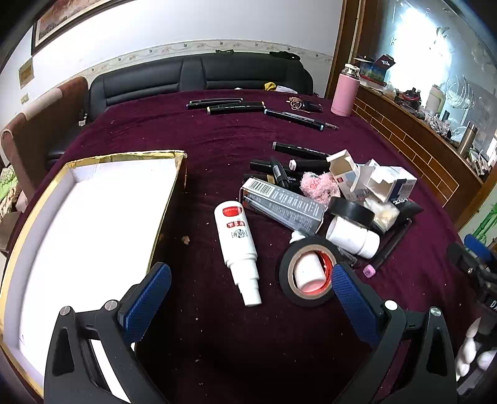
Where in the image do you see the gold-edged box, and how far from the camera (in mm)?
(93, 224), 172 millimeters
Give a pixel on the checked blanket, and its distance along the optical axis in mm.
Not visible.
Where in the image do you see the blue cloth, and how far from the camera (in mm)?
Not in the image.
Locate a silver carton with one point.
(284, 205)
